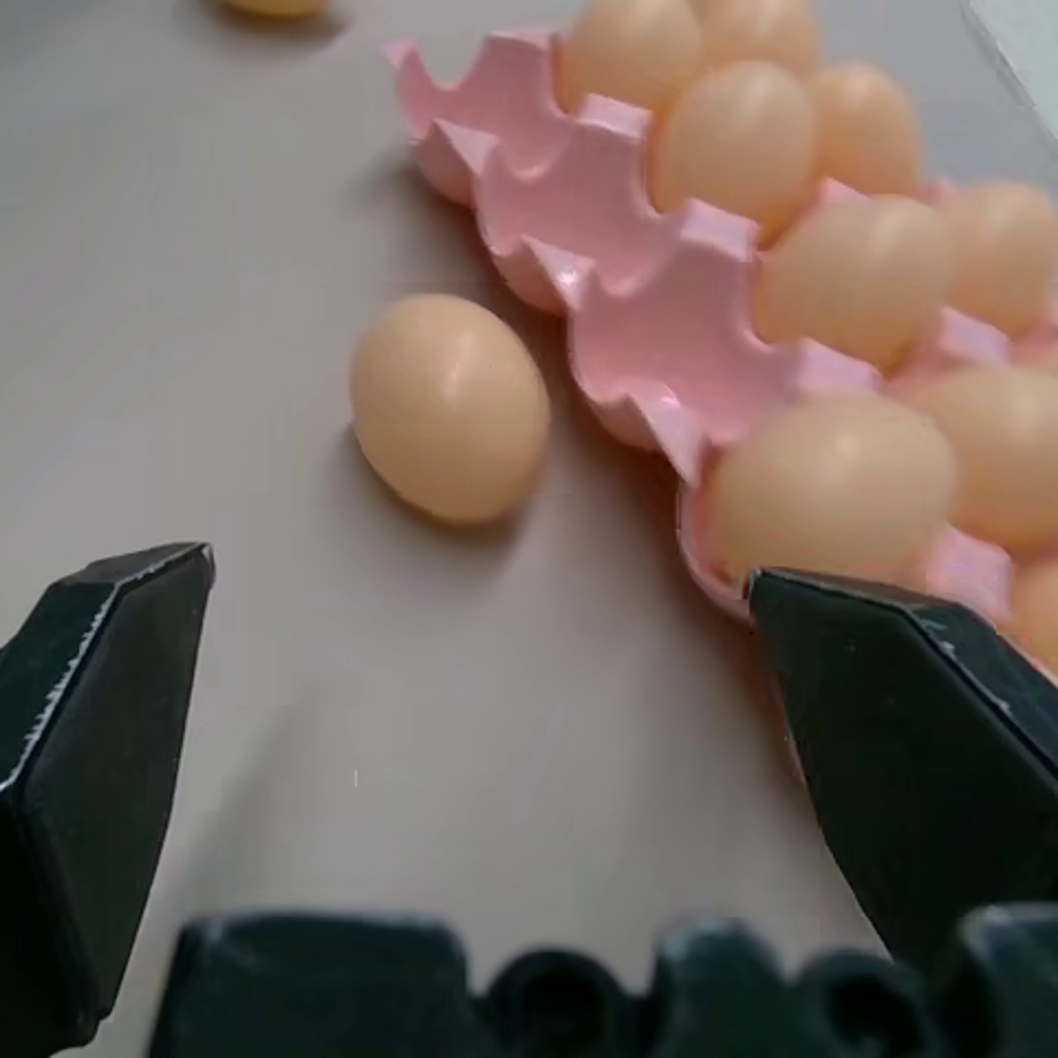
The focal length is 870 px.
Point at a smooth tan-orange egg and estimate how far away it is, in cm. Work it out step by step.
Pixel: (1001, 452)
Edge pixels: (987, 368), (1051, 532)
Apparent size = √((1051 - 987)² + (532 - 368)²) = 176 px
Real size ≈ 3.7 cm
Distance = focal length · real size / apparent size = 870 · 3.7 / 176 = 18.3 cm
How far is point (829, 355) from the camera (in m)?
0.192
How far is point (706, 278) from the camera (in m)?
0.202
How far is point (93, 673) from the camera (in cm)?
6.7
